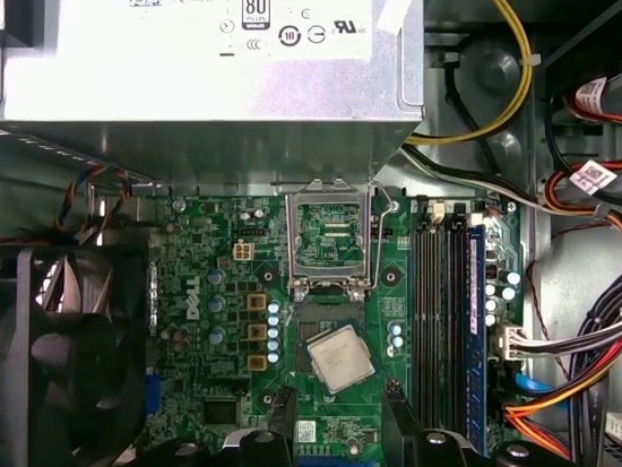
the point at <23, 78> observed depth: 138 mm.
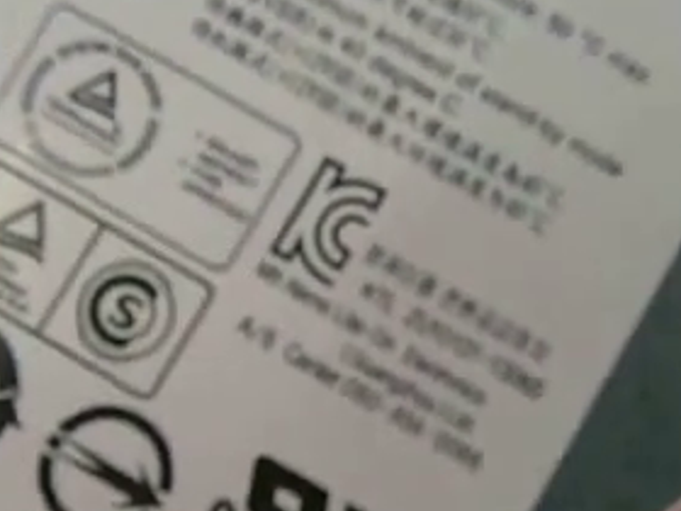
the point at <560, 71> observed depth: 46 mm.
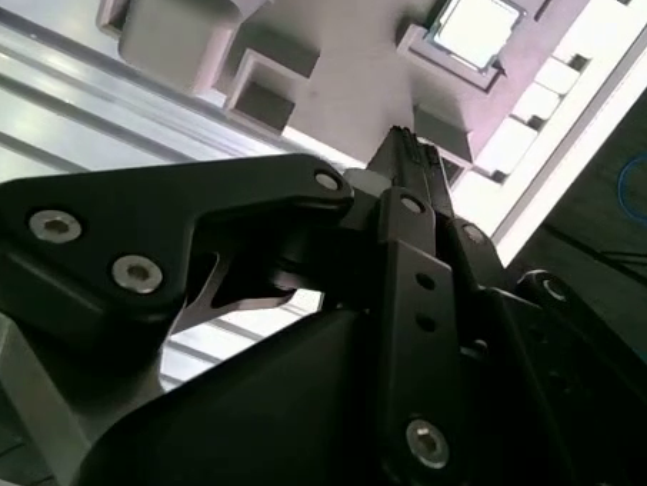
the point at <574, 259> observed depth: 1346 mm.
